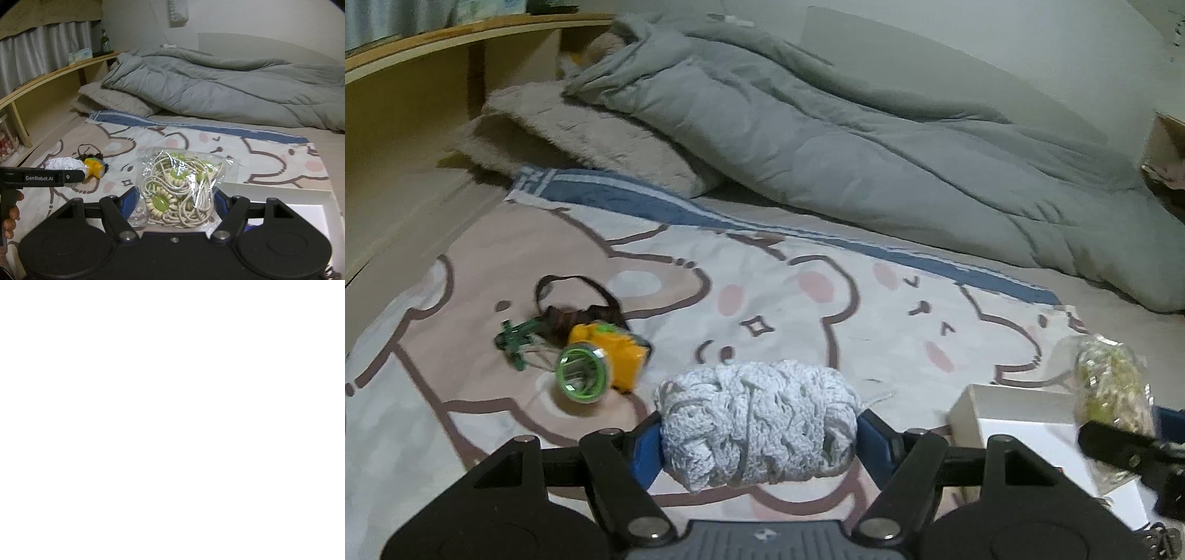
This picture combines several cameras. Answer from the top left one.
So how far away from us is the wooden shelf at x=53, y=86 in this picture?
77.9 cm

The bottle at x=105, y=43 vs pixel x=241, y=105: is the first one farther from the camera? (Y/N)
Y

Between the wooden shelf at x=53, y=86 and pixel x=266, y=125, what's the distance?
125.1 cm

